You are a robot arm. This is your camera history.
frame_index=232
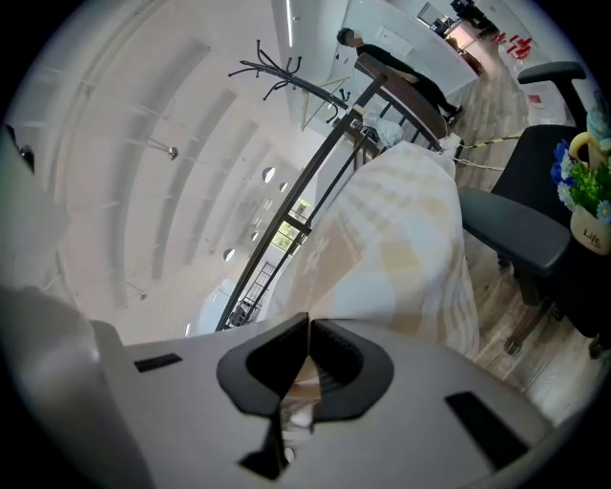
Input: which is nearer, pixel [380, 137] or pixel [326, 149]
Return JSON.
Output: {"result": "pixel [380, 137]"}
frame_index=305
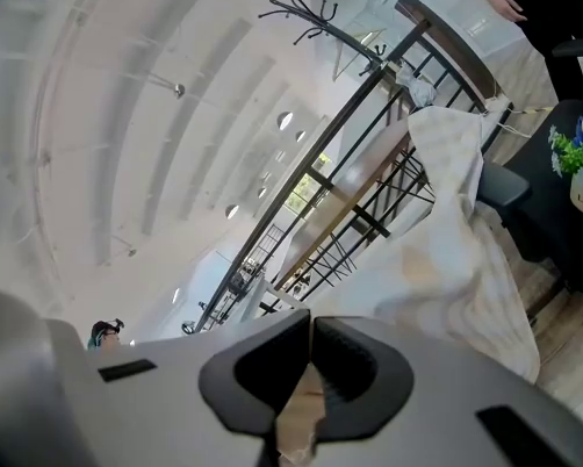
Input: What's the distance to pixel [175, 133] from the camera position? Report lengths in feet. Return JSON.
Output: {"result_ft": 8.1}
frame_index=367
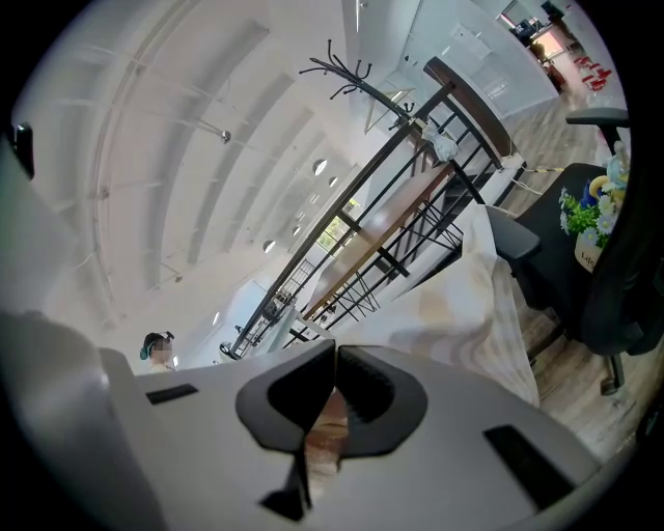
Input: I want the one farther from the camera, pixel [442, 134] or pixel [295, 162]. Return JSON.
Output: {"result": "pixel [295, 162]"}
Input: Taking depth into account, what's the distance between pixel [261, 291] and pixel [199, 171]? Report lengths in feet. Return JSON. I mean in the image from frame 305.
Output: {"result_ft": 11.3}
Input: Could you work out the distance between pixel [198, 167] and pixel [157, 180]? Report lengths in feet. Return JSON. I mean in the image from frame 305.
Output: {"result_ft": 3.0}
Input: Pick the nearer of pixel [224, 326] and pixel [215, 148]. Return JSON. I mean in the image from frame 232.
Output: {"result": "pixel [224, 326]"}
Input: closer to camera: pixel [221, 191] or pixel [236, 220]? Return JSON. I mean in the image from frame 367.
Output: {"result": "pixel [221, 191]"}
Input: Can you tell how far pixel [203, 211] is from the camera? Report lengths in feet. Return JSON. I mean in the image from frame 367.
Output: {"result_ft": 8.3}
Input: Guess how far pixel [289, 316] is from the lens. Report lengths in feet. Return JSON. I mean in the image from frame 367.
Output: {"result_ft": 4.0}
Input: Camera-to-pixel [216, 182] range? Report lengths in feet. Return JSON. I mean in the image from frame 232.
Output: {"result_ft": 9.6}
